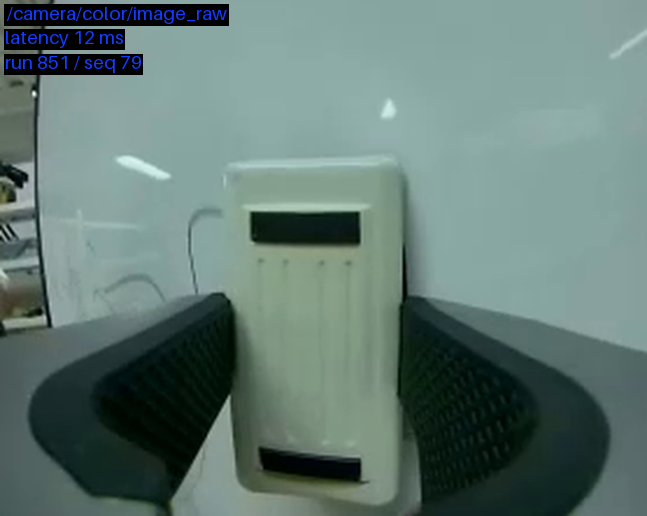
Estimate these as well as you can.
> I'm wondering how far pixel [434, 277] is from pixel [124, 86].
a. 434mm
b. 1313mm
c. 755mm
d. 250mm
d
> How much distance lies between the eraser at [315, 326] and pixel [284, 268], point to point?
18mm
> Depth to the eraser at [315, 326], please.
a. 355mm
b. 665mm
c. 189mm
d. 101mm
d
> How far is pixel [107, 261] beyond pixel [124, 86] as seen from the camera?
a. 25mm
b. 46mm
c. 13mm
b
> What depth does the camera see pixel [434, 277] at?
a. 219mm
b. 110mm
b
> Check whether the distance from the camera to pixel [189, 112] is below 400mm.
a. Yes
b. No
a
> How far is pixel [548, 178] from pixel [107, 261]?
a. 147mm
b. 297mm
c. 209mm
b
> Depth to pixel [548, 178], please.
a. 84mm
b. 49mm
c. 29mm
a
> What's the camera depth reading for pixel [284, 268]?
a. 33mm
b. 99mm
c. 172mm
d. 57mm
b
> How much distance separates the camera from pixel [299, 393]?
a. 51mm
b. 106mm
b
